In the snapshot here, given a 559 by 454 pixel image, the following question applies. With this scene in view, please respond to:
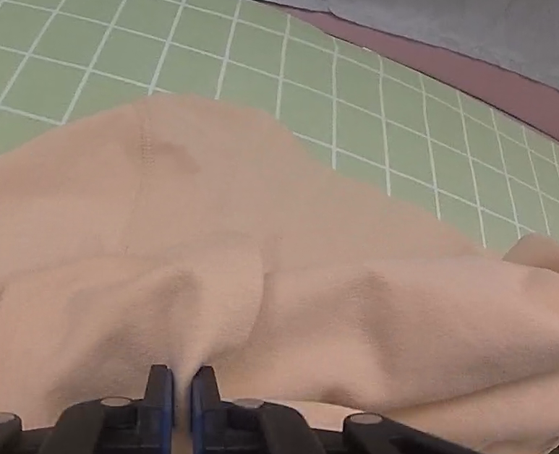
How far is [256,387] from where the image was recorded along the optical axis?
0.166 meters

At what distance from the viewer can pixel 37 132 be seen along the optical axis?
0.254 meters

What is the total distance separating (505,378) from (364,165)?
0.567 ft

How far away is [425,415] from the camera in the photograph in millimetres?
183

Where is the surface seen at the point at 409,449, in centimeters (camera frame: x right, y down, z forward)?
(2.4, 3.8, 8.8)

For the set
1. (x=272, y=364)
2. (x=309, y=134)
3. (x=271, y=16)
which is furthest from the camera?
(x=271, y=16)

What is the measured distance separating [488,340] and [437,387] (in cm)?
2.6

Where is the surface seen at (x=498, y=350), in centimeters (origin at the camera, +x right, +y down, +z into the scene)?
(8.4, 4.4, 18.8)

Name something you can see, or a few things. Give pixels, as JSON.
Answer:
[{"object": "peach cloth", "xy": [111, 290]}]

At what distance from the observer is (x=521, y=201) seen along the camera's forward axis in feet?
1.269

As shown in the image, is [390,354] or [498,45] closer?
[390,354]

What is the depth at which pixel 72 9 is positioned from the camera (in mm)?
313

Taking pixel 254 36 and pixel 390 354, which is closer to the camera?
pixel 390 354

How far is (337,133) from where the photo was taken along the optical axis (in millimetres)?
339

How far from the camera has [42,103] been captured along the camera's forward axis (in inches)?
10.40

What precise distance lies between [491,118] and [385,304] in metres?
0.305

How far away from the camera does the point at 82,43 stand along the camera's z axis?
30.0cm

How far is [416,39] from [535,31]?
11.0 centimetres
